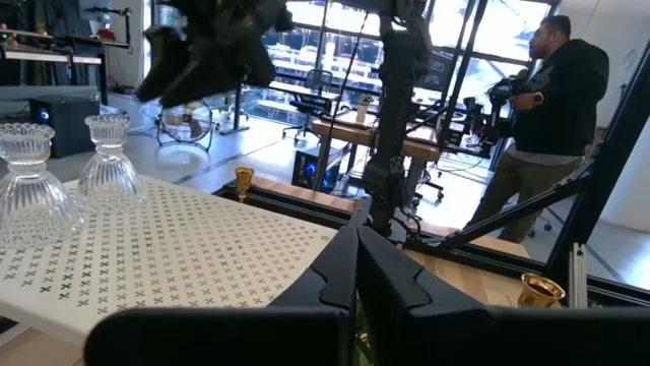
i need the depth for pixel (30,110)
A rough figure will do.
2816 millimeters.

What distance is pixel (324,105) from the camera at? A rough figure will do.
4282 millimeters.

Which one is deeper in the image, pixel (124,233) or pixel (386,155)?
Pixel (386,155).

